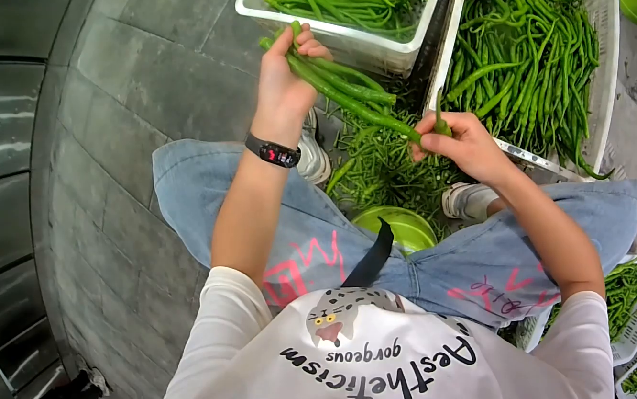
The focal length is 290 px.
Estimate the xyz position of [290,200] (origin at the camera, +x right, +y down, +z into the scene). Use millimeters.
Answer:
(-41, 2, 427)

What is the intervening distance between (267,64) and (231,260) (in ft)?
0.75

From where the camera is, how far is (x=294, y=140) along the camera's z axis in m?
0.31

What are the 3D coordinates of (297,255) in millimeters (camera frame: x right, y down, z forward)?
(-30, 79, 410)

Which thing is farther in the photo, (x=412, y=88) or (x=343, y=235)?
(x=412, y=88)

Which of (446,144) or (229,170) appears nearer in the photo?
(446,144)

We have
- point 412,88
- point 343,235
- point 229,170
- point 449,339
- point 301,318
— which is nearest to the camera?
point 449,339

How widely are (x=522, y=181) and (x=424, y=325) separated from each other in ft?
0.63

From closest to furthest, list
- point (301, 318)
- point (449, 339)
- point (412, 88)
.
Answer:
point (449, 339)
point (301, 318)
point (412, 88)

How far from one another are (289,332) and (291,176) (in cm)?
22.0

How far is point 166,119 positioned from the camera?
2.991ft

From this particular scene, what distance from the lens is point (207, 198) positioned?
0.35 metres

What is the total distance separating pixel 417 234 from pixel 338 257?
27.5 centimetres

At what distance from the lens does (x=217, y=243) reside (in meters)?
0.35

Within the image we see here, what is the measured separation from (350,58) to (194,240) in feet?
1.88

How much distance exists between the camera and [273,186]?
32.5 cm

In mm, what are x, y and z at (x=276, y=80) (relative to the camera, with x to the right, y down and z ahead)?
(-47, -125, 291)

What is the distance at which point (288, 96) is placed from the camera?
0.29 m

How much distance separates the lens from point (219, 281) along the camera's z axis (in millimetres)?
328

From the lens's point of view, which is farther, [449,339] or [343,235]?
[343,235]

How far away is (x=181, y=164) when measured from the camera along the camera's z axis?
1.146 ft

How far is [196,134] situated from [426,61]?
2.392 ft

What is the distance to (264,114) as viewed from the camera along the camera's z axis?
0.980 ft
